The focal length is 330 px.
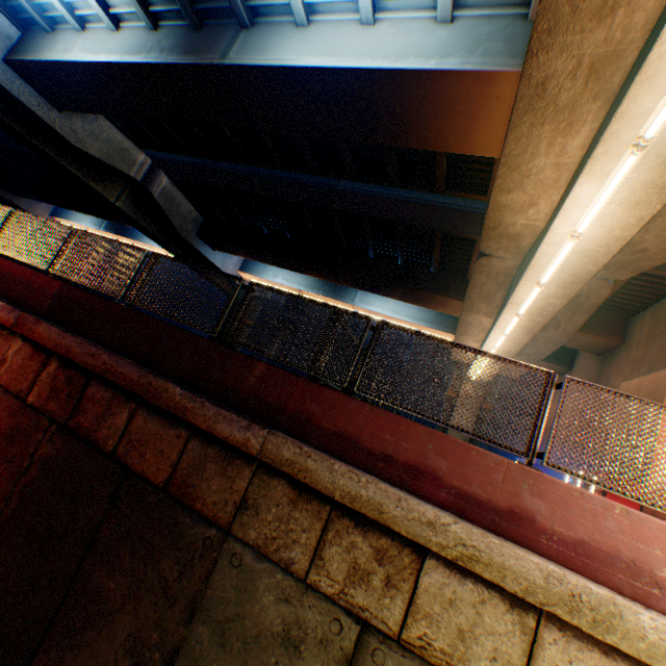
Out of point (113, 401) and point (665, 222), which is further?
point (665, 222)

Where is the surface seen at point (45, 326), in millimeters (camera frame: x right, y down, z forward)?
(-5566, -131, 6441)

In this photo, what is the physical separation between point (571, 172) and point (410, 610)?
8100 mm

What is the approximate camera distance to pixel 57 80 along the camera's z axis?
1223 centimetres

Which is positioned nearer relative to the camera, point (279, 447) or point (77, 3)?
point (279, 447)

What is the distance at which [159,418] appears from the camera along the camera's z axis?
211 inches

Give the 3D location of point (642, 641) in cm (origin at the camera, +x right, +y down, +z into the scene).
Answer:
(287, 286, 309)

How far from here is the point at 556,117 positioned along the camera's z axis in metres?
5.89

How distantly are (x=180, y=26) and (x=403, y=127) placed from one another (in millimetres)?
7490

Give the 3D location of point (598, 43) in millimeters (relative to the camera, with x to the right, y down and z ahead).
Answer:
(3786, -4127, 4742)

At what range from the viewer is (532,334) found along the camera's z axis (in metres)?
13.2

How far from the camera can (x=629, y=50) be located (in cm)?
469

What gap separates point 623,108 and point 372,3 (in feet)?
19.3

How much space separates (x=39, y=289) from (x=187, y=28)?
8.51m

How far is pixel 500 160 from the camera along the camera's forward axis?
7.16 m

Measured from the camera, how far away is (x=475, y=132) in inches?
304

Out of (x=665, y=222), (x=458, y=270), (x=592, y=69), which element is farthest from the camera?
(x=458, y=270)

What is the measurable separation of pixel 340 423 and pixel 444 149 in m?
7.52

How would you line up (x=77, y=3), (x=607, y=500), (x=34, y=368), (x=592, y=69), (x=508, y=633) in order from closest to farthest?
1. (x=508, y=633)
2. (x=607, y=500)
3. (x=592, y=69)
4. (x=34, y=368)
5. (x=77, y=3)

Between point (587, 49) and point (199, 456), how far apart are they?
8264mm

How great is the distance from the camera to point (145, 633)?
175 inches

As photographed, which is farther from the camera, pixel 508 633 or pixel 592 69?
pixel 592 69

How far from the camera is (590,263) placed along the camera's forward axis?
812 cm
